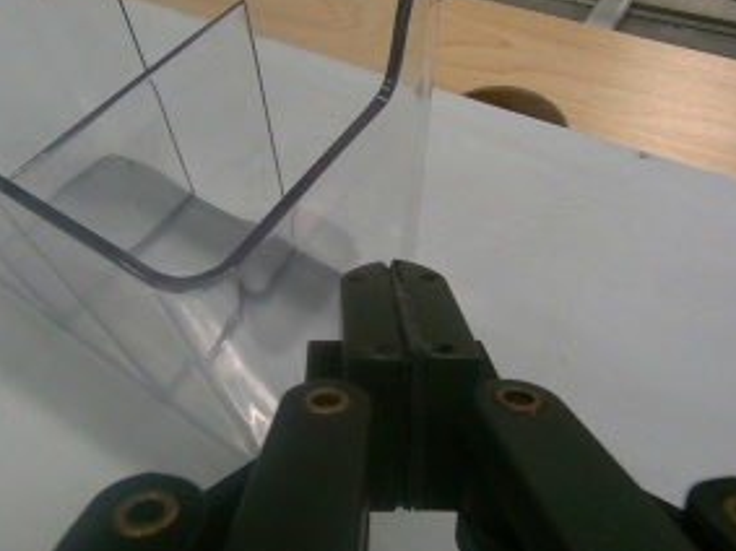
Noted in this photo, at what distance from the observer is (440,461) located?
7.8 cm

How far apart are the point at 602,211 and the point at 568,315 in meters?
0.042

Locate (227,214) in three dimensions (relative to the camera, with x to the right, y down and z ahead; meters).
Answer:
(-0.047, -0.020, 0.187)

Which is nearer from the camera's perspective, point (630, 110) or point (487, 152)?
point (487, 152)

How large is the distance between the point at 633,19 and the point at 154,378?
1.483 m

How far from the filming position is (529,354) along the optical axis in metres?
0.154

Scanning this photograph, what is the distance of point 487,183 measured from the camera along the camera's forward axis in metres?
0.190

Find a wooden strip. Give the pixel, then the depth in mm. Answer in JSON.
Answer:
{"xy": [674, 84], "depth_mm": 246}

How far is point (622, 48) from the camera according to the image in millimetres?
261

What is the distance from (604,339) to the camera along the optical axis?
156 millimetres

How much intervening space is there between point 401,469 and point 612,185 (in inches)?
5.65

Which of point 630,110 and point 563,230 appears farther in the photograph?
point 630,110

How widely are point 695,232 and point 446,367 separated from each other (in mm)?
134

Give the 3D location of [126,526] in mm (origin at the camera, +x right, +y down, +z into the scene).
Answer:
(-23, 24, 53)

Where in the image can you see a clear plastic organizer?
[180, 185]

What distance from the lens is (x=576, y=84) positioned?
24.9cm

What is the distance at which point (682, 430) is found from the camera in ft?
0.466

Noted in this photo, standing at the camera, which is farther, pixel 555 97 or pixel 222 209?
pixel 555 97

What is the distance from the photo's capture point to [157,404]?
14.7 centimetres
